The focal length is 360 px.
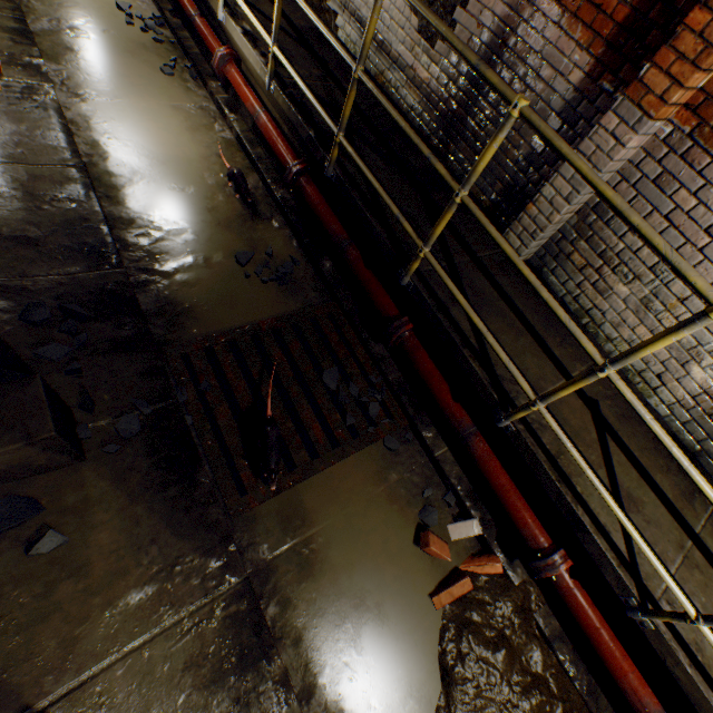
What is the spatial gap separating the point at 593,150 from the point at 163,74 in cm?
509

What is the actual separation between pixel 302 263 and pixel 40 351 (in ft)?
7.47

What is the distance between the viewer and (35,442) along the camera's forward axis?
1.71 meters

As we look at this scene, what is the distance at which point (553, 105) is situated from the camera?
281cm

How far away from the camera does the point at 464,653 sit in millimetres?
2406

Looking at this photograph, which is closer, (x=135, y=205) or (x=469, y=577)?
(x=469, y=577)

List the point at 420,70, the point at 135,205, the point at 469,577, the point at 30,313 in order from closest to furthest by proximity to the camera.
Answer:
the point at 30,313 → the point at 469,577 → the point at 135,205 → the point at 420,70

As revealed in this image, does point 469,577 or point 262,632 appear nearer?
point 262,632

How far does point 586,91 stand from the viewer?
261cm

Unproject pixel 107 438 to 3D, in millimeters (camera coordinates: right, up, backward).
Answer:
(-1586, -522, -2271)

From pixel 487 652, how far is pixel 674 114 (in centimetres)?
372

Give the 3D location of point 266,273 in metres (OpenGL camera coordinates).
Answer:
(-0.89, 0.82, -3.54)

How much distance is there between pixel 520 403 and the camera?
8.03 feet

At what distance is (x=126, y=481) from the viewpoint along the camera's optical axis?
2.20 metres

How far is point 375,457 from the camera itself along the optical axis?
2975mm

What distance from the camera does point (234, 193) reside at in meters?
3.93

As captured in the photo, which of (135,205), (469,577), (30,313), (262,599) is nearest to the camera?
(262,599)

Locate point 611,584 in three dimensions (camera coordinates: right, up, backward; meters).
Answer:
(1.51, -1.36, -2.12)

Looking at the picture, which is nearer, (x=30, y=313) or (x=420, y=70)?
(x=30, y=313)

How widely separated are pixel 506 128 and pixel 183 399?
2.65 m

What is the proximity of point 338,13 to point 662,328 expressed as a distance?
4977 millimetres

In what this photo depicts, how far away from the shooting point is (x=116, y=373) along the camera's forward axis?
8.18 ft

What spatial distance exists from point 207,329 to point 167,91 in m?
3.50
